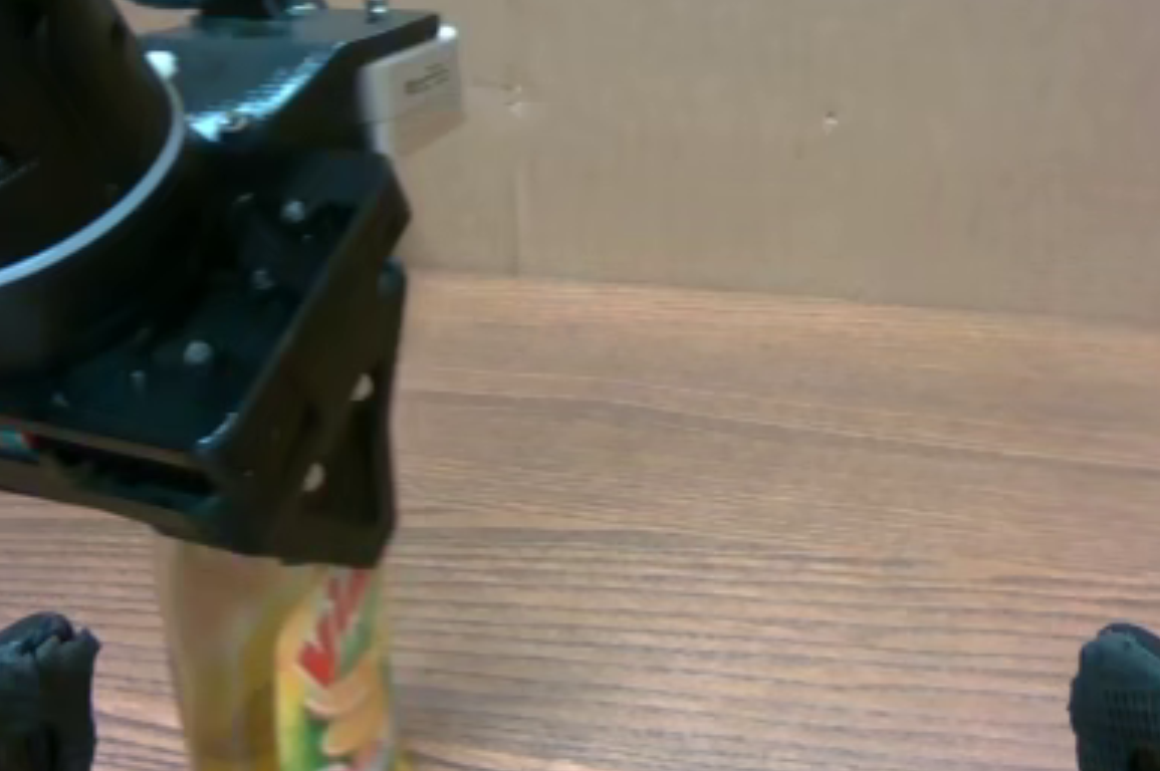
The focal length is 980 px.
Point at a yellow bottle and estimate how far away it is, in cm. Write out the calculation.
Pixel: (278, 627)
Endpoints: (179, 707), (389, 682)
Size in pixels = √((389 − 179)² + (707 − 682)²) = 211 px
Actual size ≈ 5.0 cm
Depth = focal length × actual size ÷ size in pixels = 980 × 5.0 ÷ 211 = 23.2 cm
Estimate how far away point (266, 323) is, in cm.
15.5
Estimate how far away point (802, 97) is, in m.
0.58
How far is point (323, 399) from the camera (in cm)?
16.9
